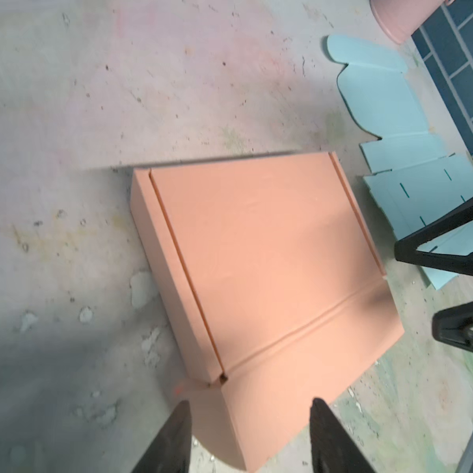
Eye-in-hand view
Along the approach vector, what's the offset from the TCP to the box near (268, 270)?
The fingertips would draw even with the box after a forward move of 6.6 cm.
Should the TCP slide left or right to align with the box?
In the photo, the box is found to the right of the gripper.
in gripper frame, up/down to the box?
In the eye-in-hand camera, the up/down gap between the gripper's aim and the box is 1.7 cm up.
